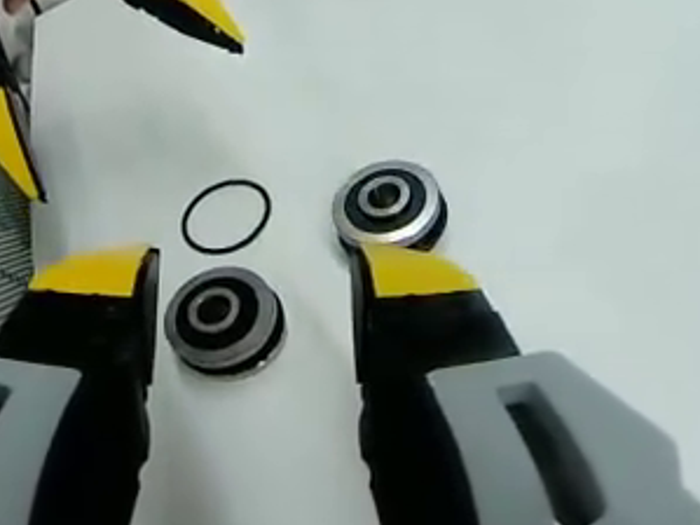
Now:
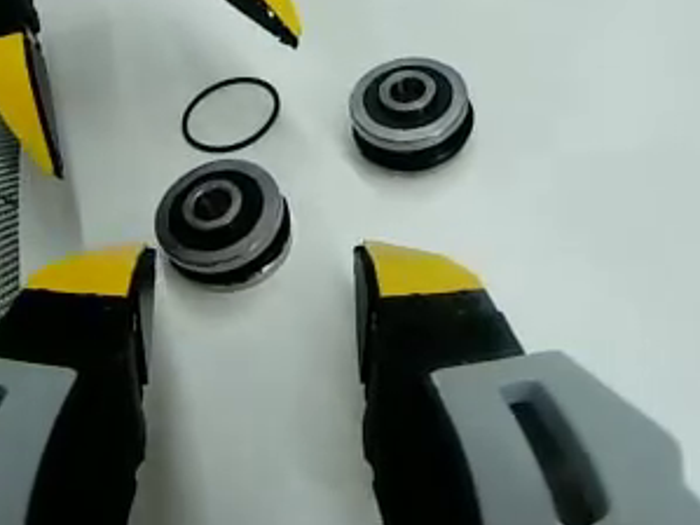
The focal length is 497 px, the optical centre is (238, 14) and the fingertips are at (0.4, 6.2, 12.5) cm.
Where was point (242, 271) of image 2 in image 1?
[243, 365]
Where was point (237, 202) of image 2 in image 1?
[235, 307]
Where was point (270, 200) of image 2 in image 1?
[264, 300]
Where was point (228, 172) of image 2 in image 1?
[226, 279]
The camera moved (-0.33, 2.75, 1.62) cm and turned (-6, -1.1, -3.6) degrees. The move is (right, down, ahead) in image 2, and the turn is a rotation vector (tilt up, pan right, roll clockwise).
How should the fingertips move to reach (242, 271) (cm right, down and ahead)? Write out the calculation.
Same point in image 1: (243, 365)
Lens distortion: too large to triangulate
Depth ≈ 13.2 cm
Right of the camera ≈ 0.1 cm
Down from the camera ≈ 7.5 cm
Offset = (right, down, depth) - fingertips = (0.1, 7.5, 13.2) - (0.4, 6.2, 12.5) = (-0.3, 1.3, 0.7) cm
If I closed now, would that point be between the fingertips? maybe
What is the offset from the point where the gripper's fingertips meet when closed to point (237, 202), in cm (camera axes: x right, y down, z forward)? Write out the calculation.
Same point in image 1: (235, 307)
Lens distortion: too large to triangulate
Depth ≈ 14.4 cm
Right of the camera ≈ 0.0 cm
Down from the camera ≈ 5.7 cm
Offset = (right, down, depth) - fingertips = (0.0, 5.7, 14.4) - (0.4, 6.2, 12.5) = (-0.4, -0.5, 1.9) cm
If I closed now, would that point be between the fingertips? no
